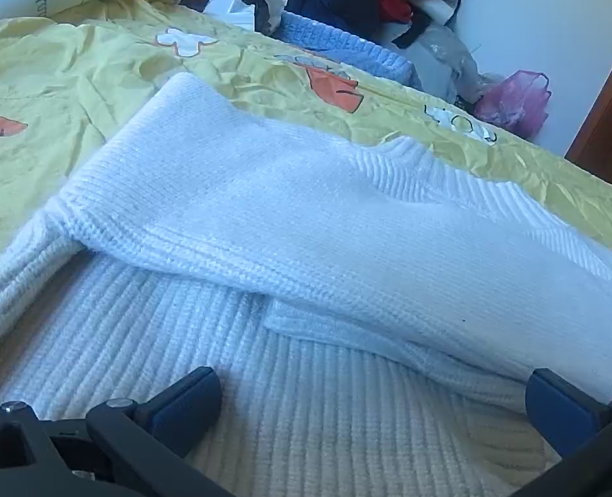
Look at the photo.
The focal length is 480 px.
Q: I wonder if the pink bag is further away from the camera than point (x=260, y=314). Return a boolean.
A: True
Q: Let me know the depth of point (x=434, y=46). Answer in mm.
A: 1601 mm
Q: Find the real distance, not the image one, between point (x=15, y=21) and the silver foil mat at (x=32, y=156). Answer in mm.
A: Not in this picture
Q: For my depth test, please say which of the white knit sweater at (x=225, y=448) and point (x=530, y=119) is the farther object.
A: Point (x=530, y=119)
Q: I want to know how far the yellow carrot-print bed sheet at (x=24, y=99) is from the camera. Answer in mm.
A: 262 mm
